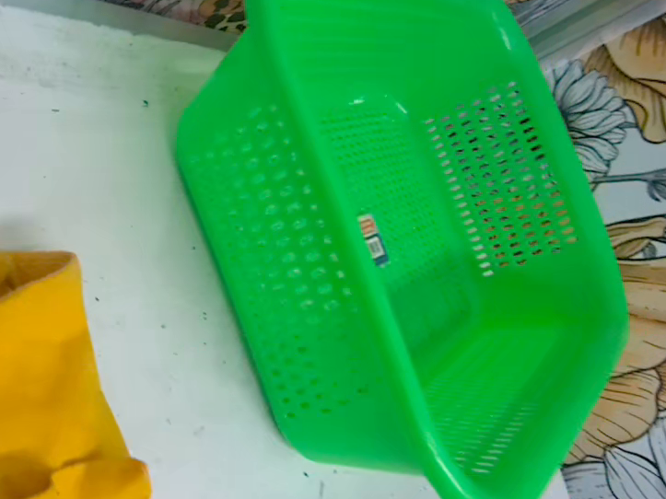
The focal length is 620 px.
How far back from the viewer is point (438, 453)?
0.26 metres

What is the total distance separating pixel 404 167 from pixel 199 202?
27.0cm

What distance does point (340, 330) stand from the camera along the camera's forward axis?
28.2cm

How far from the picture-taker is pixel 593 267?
0.57 meters

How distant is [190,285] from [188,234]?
27 mm

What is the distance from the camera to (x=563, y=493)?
2.074 feet

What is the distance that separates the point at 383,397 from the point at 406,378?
0.065 ft

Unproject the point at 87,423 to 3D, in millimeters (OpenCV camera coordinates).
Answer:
(-94, 64, 226)

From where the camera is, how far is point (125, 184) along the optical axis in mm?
298

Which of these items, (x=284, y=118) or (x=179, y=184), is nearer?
(x=284, y=118)

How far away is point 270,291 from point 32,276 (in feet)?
0.39

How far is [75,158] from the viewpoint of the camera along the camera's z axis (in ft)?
0.91

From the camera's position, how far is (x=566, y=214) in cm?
57.6

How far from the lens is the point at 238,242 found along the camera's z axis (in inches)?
12.25

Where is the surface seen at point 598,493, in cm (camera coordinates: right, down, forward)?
(24.6, 22.9, 71.9)

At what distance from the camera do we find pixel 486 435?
0.36 m

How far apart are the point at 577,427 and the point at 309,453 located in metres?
0.15

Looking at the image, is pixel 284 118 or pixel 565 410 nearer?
pixel 284 118

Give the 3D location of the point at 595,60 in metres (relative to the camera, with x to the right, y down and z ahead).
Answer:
(0.222, -0.158, 0.708)

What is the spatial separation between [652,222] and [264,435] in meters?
0.49

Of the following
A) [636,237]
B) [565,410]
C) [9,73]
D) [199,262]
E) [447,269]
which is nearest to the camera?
[9,73]

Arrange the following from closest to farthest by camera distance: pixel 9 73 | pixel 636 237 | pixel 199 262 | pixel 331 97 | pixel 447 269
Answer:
1. pixel 9 73
2. pixel 199 262
3. pixel 331 97
4. pixel 447 269
5. pixel 636 237

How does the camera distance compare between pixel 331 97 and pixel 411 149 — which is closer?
pixel 331 97
